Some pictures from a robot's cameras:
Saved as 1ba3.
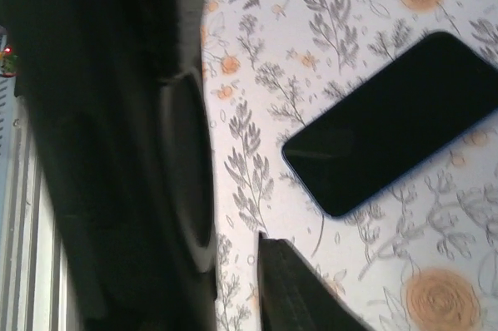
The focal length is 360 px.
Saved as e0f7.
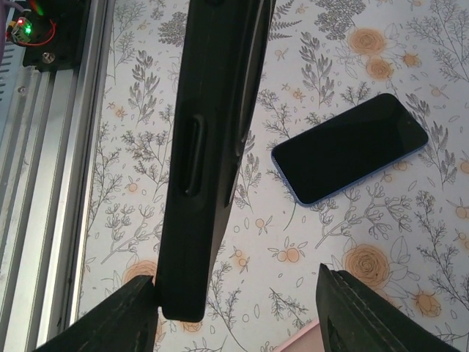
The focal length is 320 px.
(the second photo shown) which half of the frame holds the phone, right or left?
Right.
